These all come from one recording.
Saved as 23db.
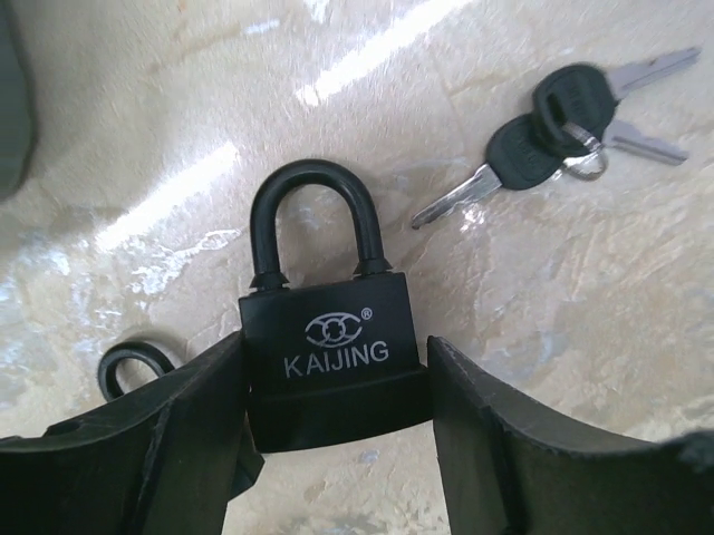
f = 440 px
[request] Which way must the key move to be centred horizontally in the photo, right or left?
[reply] left
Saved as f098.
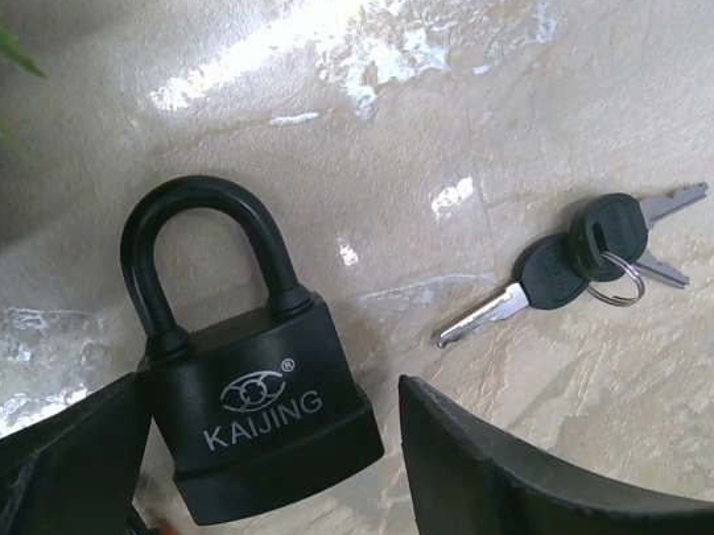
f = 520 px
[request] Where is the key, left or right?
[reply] right
